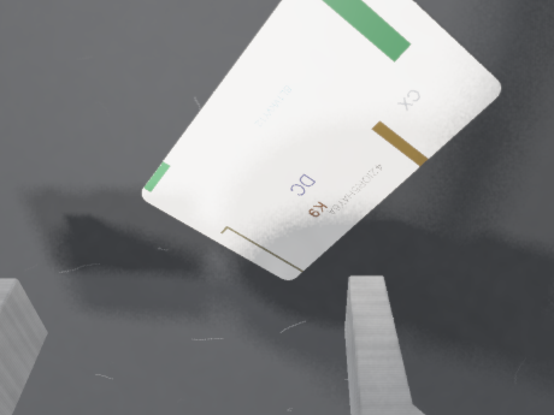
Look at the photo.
Query: What's the distance from my viewpoint to the card seen at (x=320, y=116)? Answer in a sentence.
Result: From where the picture was taken, the card seen at (x=320, y=116) is about 132 millimeters away.
Query: What's the distance from my viewpoint to the point at (x=390, y=65)? Answer in a sentence.
Result: From where the picture was taken, the point at (x=390, y=65) is about 122 millimeters away.
Query: What's the distance from my viewpoint to the point at (x=77, y=49)? Answer in a sentence.
Result: From where the picture was taken, the point at (x=77, y=49) is about 127 millimeters away.
Query: What's the distance from my viewpoint to the point at (x=254, y=167)? Answer in a sentence.
Result: From where the picture was taken, the point at (x=254, y=167) is about 142 millimeters away.
Query: What's the distance from my viewpoint to the point at (x=176, y=308)? Answer in a sentence.
Result: From where the picture was taken, the point at (x=176, y=308) is about 180 millimeters away.
Query: What's the distance from my viewpoint to the point at (x=160, y=353)? Answer in a sentence.
Result: From where the picture was taken, the point at (x=160, y=353) is about 196 millimeters away.
